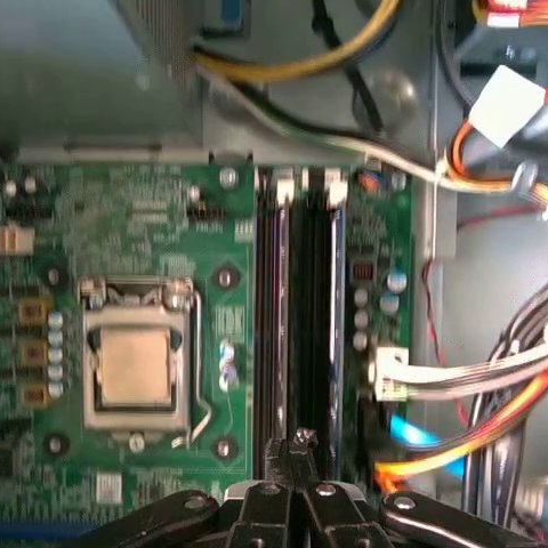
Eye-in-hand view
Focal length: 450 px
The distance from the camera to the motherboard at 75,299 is 19.7 centimeters.
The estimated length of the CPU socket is 6.6 centimeters.
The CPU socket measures 4.6 centimeters across.
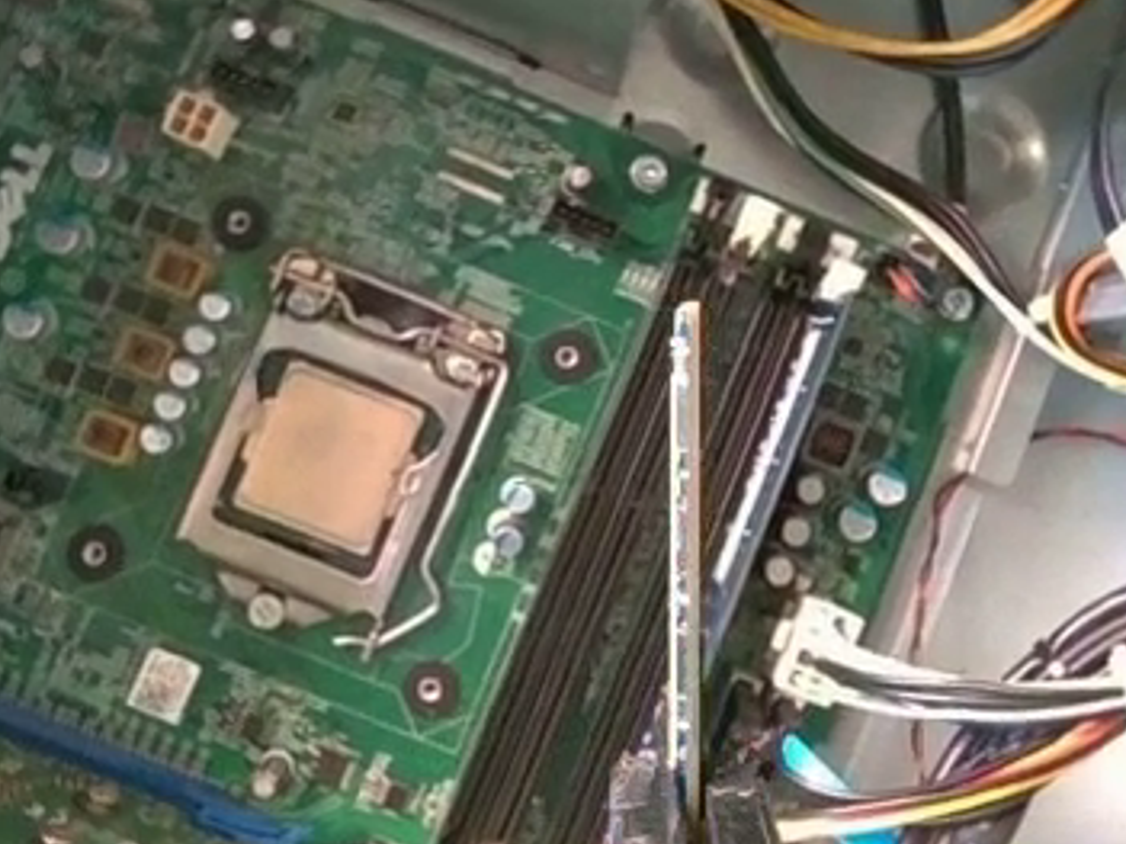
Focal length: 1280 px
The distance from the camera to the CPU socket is 26.6 centimeters.
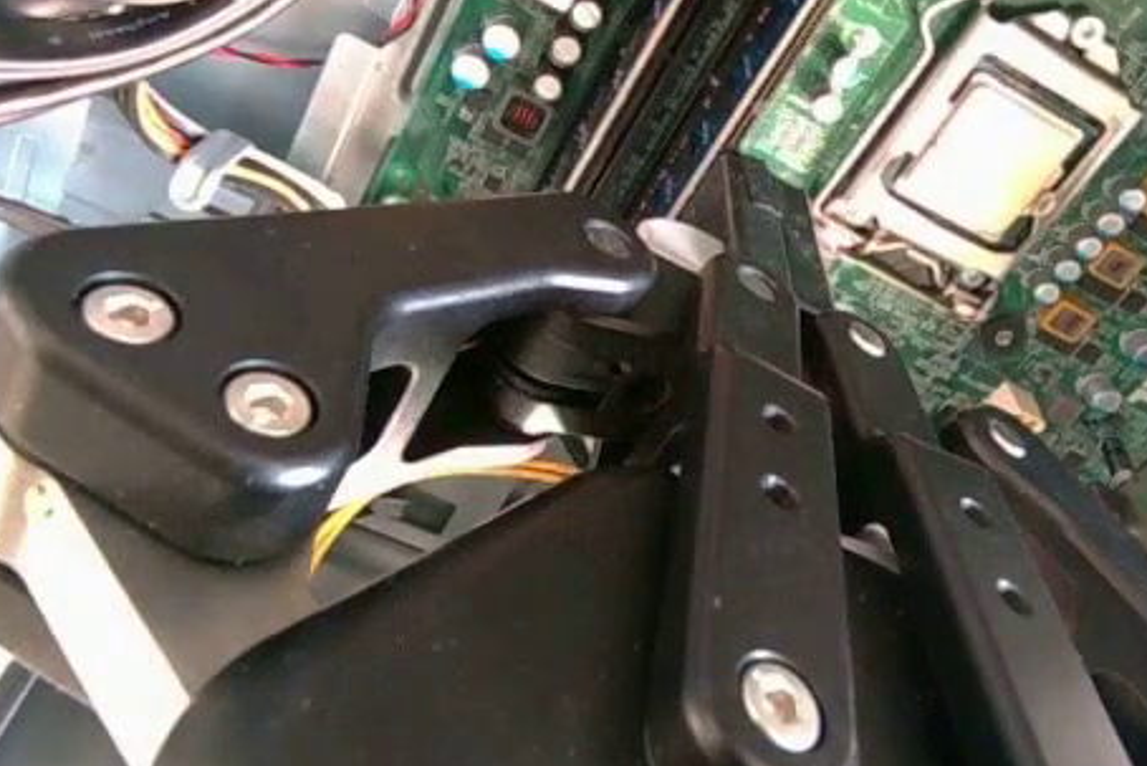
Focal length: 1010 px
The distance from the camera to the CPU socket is 22.2 centimeters.
